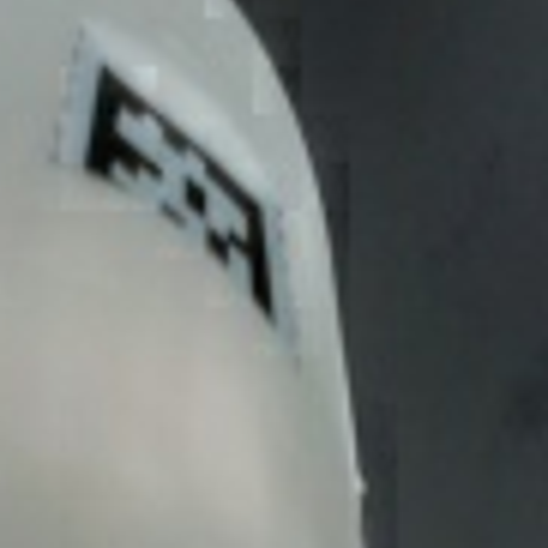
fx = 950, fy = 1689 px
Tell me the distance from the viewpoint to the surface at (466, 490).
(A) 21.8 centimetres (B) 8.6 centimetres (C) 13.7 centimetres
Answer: A
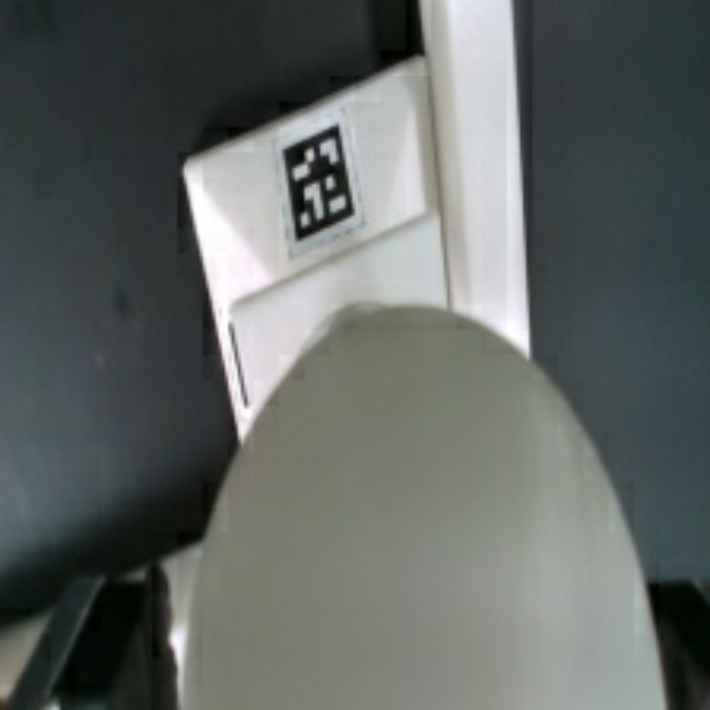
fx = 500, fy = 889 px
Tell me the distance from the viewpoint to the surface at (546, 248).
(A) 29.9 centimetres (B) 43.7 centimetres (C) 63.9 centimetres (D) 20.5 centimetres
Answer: D
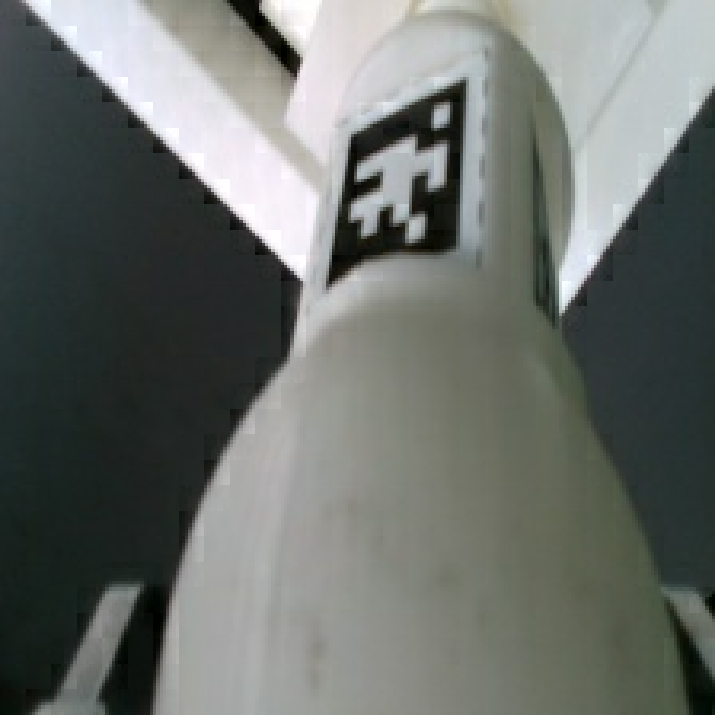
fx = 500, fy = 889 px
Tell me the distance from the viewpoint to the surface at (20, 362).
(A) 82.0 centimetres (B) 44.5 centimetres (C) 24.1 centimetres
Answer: C
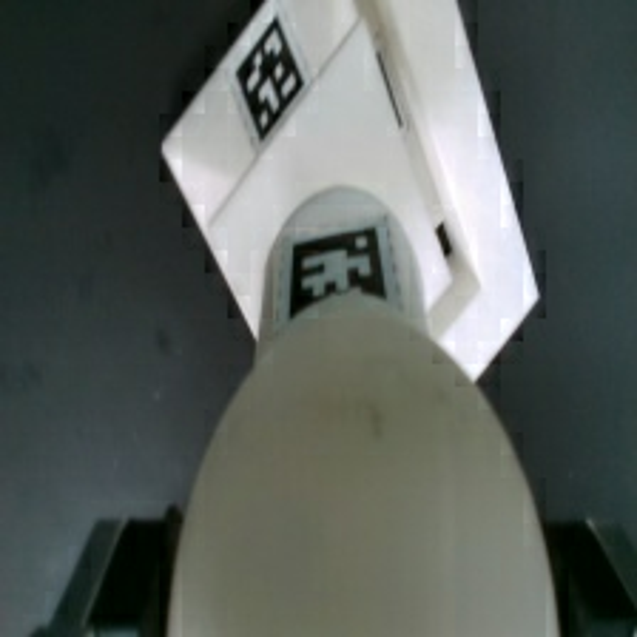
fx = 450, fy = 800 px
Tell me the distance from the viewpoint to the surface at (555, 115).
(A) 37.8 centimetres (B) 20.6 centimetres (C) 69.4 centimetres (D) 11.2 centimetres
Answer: B
